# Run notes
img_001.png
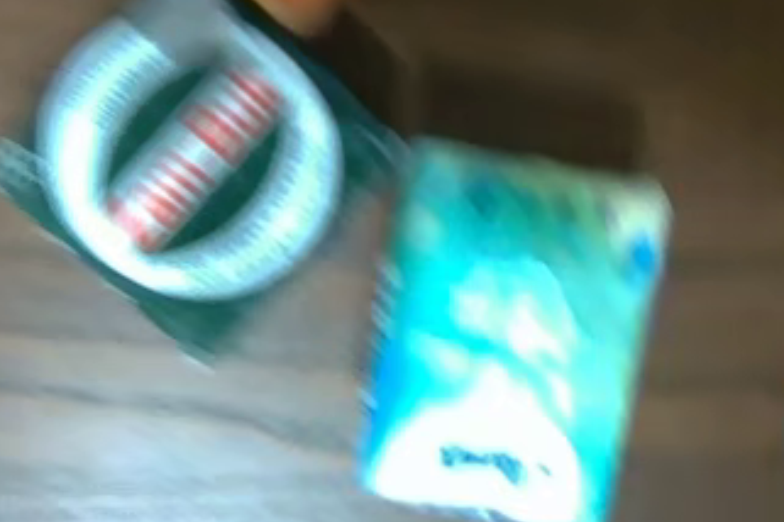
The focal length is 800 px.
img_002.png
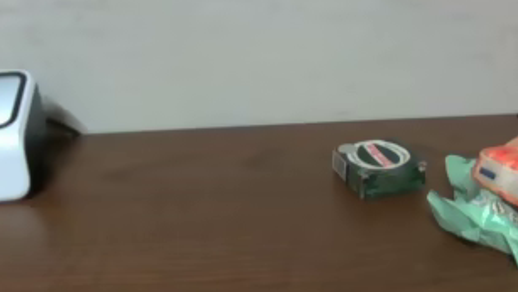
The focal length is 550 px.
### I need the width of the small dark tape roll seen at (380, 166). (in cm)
7.6

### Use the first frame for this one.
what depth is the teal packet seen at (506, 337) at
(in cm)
16.0

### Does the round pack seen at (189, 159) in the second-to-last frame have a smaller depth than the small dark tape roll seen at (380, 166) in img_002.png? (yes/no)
Yes

